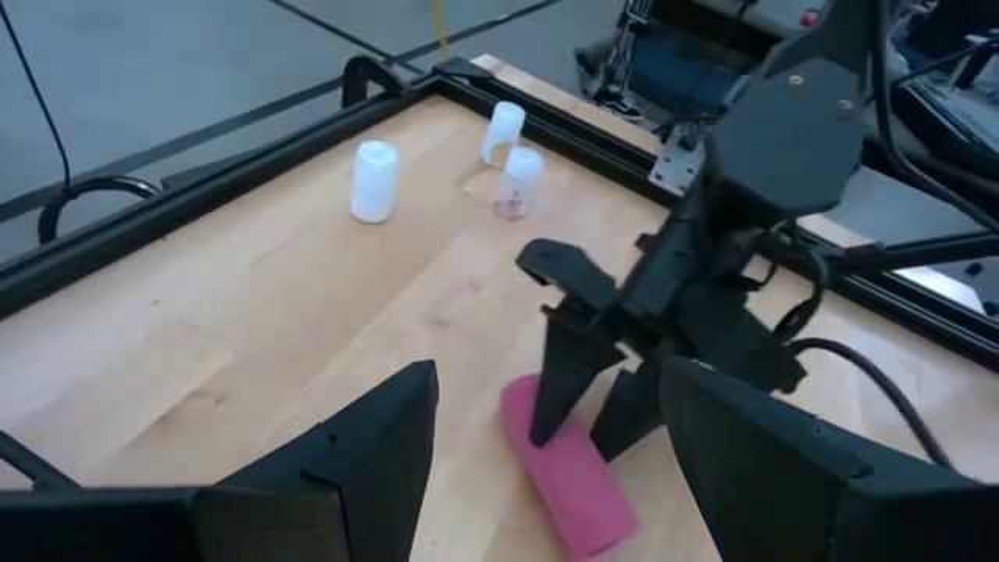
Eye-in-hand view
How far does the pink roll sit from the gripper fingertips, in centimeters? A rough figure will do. about 20 cm
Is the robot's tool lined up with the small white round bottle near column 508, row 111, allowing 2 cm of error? no
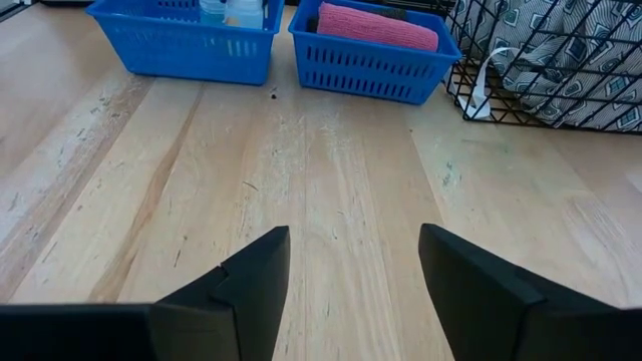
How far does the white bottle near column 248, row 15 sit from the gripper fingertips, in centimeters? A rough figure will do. about 25 cm
